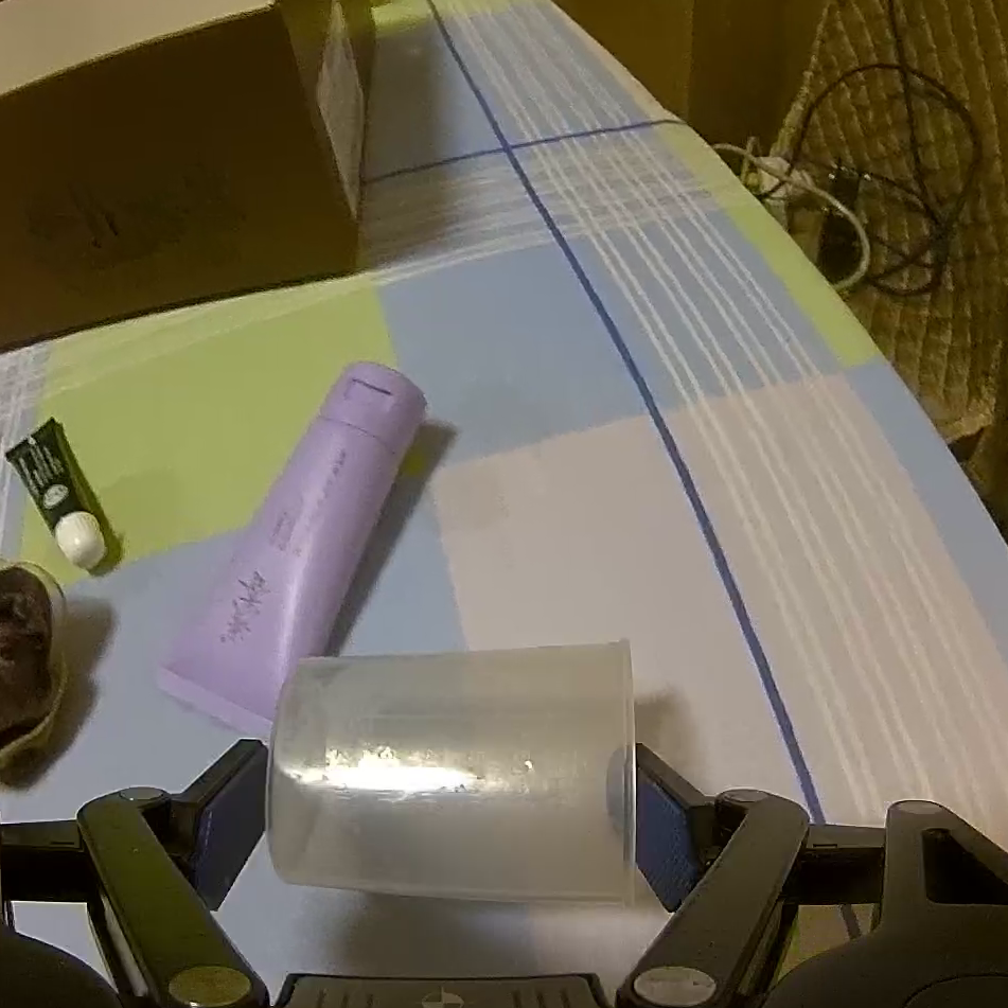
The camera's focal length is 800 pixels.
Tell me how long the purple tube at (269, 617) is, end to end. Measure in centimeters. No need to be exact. 11 cm
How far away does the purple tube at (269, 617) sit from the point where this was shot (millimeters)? 208 mm
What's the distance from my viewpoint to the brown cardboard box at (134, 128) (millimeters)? 226 mm
